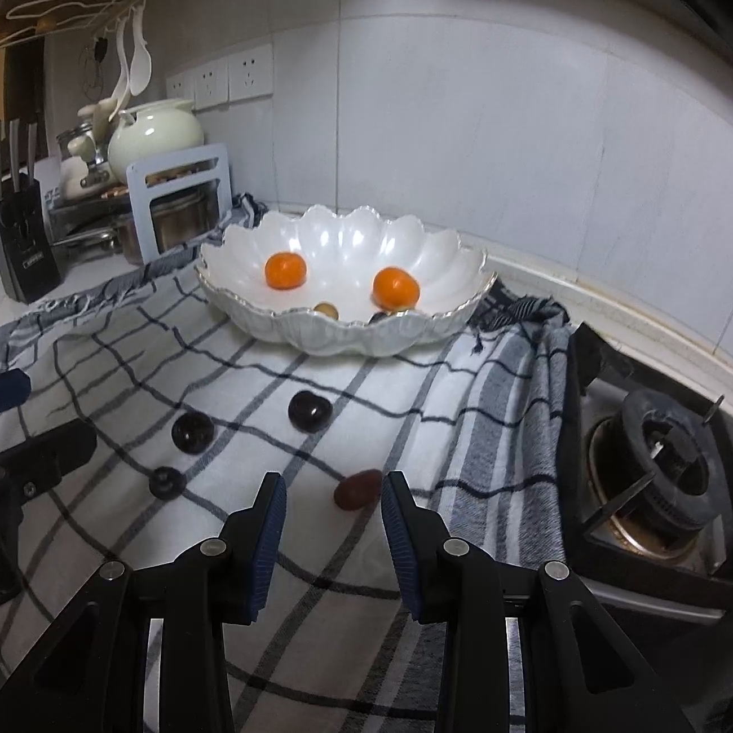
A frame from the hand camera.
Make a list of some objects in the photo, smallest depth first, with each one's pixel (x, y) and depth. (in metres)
- dark cherry: [165, 483]; 0.183 m
- dark cherry: [357, 491]; 0.184 m
- dark cherry: [192, 432]; 0.204 m
- dark cherry: [309, 412]; 0.220 m
- white scalloped bowl: [330, 314]; 0.294 m
- metal cooking pot: [185, 217]; 0.451 m

